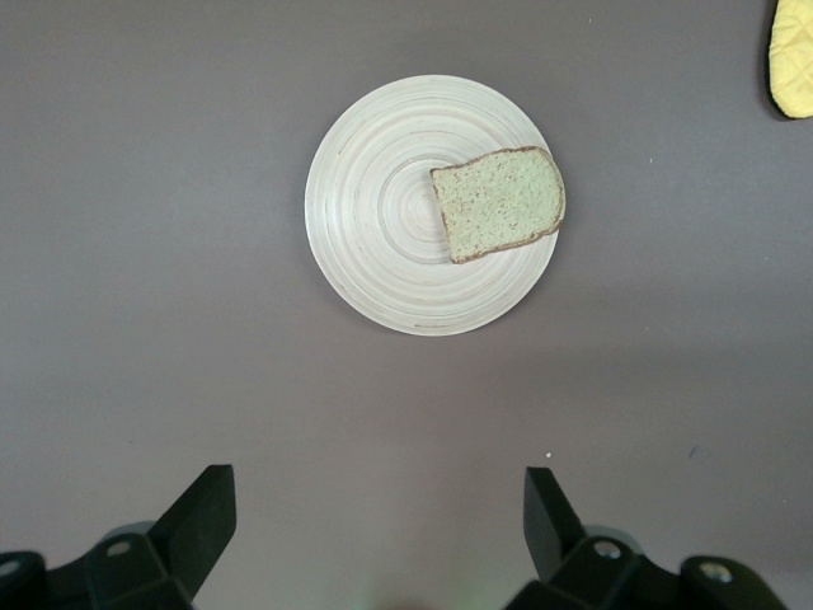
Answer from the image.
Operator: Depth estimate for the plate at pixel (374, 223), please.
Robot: roughly 24.2 inches
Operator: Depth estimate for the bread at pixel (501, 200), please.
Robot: roughly 22.4 inches
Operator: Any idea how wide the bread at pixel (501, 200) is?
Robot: roughly 5.6 inches
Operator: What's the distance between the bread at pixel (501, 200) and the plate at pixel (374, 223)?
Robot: roughly 6.2 inches
